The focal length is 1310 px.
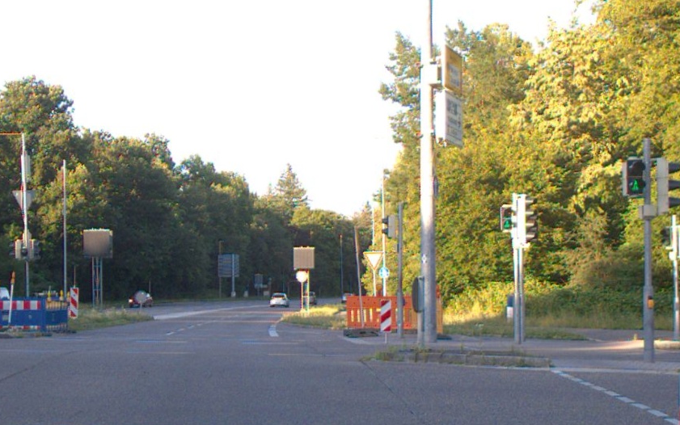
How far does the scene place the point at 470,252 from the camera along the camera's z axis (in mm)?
58795

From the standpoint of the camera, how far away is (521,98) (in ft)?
262

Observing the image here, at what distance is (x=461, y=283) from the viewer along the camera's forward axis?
6038 cm

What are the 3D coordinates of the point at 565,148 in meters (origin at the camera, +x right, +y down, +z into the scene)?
(10.61, -2.88, 63.17)

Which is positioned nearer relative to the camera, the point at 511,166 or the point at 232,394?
the point at 232,394

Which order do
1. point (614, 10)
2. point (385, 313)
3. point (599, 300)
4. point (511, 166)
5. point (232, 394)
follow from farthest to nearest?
point (614, 10), point (511, 166), point (599, 300), point (385, 313), point (232, 394)

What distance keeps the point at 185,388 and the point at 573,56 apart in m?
50.9

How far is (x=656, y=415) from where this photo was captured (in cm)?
1385

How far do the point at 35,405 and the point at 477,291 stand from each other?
150 feet

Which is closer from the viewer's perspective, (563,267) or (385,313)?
(385,313)

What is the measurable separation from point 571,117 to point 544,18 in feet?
18.9

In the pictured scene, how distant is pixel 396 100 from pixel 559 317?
33.9 meters

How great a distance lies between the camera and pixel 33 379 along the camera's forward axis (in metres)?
18.6

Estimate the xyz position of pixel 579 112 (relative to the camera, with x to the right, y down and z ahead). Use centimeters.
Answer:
(1157, -460, 6495)

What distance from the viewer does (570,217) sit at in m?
63.5

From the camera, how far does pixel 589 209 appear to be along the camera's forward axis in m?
62.5

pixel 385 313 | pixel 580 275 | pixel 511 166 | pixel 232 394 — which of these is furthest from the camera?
pixel 511 166

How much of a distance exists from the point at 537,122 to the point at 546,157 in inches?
149

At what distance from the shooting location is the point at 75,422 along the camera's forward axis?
13.2 m

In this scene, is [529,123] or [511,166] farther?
[529,123]

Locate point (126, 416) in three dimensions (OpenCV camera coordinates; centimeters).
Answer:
(-227, 207, 1371)

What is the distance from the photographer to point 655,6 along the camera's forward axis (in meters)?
53.0

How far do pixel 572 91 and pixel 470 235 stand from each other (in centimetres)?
1043
